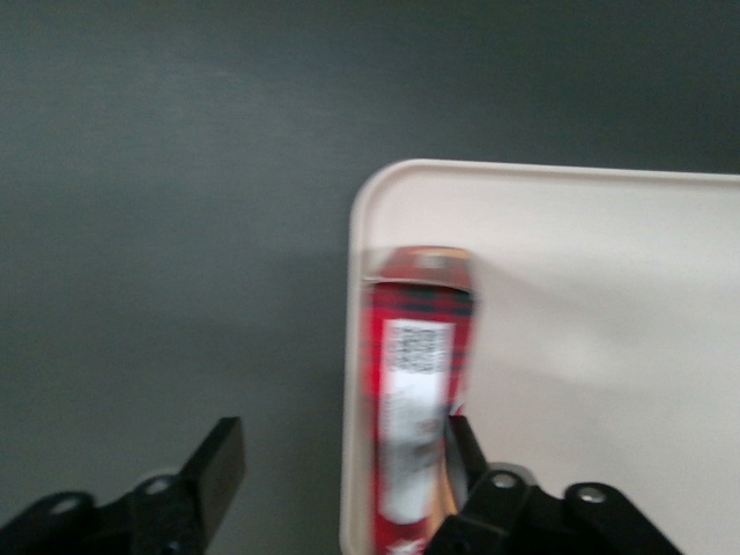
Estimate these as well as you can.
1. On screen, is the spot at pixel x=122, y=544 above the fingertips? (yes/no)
no
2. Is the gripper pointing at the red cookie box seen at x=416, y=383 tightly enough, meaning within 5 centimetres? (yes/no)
yes
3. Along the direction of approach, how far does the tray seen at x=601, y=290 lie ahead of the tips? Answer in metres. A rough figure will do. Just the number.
0.09
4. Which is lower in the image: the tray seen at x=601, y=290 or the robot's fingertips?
the robot's fingertips
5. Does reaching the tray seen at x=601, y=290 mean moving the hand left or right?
right
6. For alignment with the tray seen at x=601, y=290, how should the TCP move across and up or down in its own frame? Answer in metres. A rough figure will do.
right by 0.14, then up by 0.03
